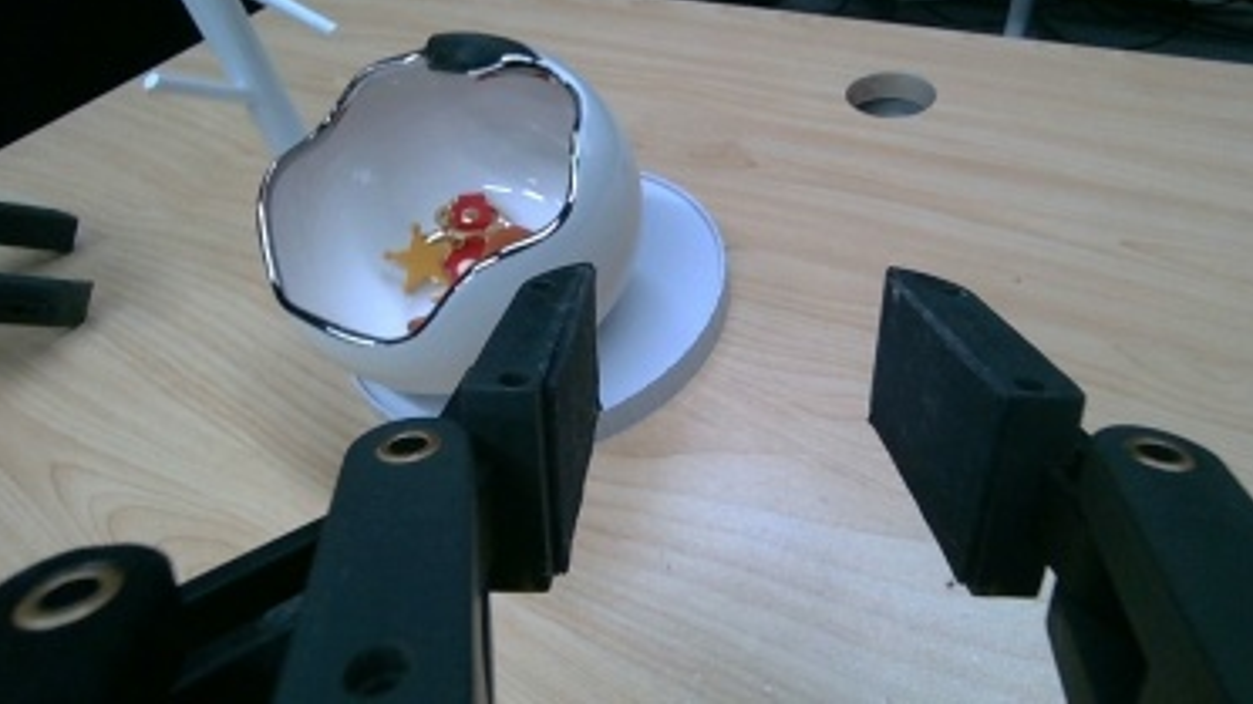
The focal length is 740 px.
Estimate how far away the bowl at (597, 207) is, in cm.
25.3
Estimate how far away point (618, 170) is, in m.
0.24
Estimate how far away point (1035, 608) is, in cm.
21.3
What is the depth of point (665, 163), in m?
0.39
